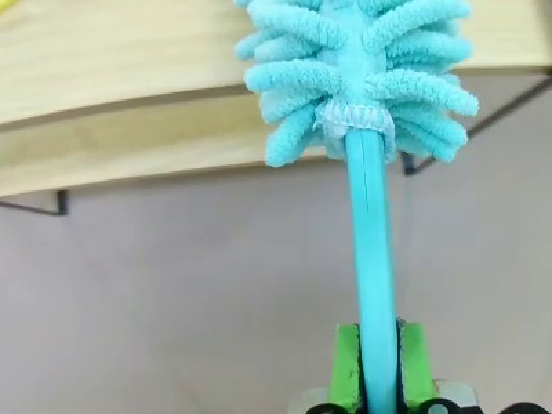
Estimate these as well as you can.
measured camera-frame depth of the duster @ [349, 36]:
0.129 meters
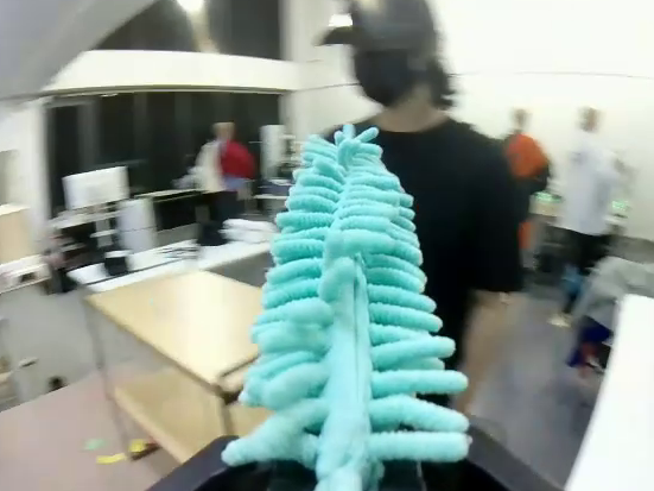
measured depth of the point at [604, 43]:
4.514 meters
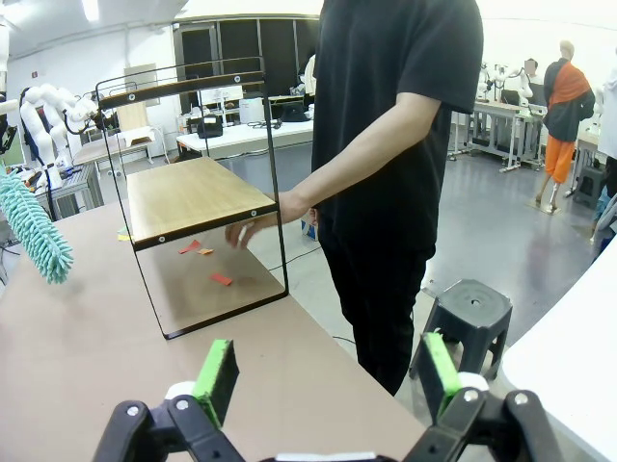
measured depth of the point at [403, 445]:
0.308 meters
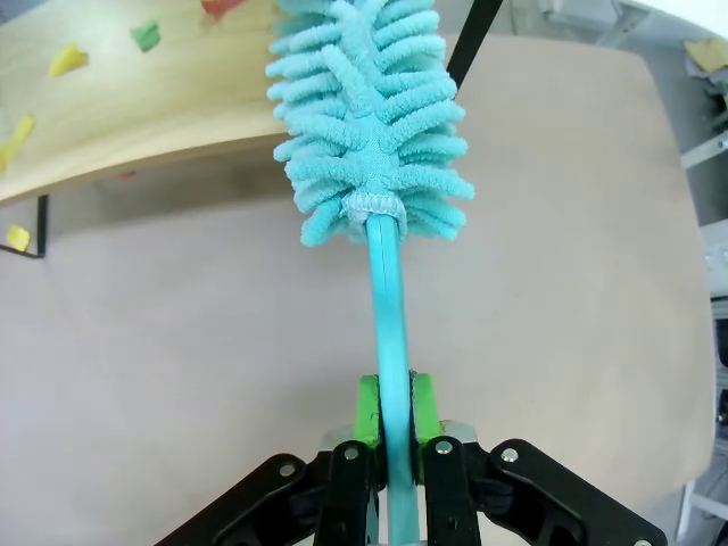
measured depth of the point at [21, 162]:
0.206 meters
